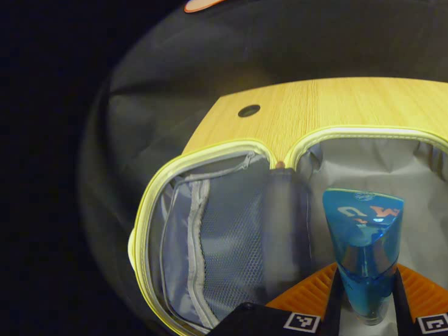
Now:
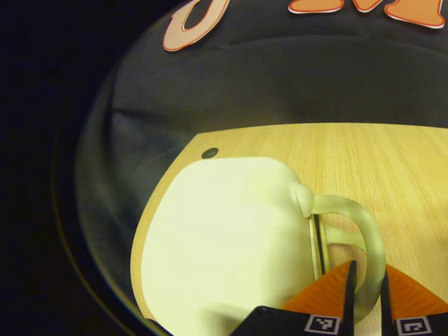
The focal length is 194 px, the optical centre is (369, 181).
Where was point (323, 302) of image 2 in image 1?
on the gripper
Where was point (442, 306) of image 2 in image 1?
on the gripper
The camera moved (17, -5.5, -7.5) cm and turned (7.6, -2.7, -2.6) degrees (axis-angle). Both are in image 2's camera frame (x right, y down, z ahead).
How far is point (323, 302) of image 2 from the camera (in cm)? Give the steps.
Same point in image 1: it moves with the camera, so can't triangulate
Estimated depth: about 8.4 cm
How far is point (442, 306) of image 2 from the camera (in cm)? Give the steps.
Same point in image 1: it moves with the camera, so can't triangulate
Estimated depth: about 7.8 cm
